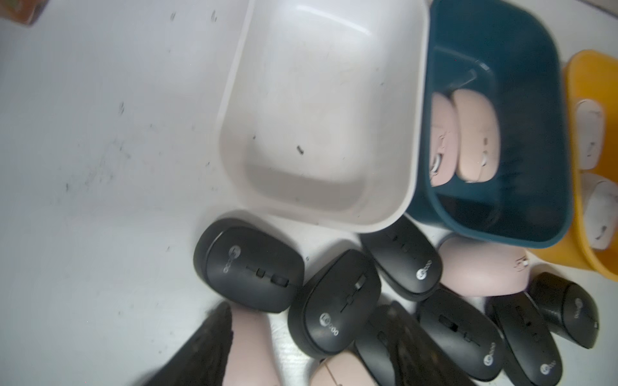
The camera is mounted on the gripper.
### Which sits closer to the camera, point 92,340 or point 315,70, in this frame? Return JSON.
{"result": "point 92,340"}

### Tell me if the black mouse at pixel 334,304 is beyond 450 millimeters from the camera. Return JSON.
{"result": false}

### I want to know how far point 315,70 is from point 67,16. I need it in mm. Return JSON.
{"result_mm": 246}

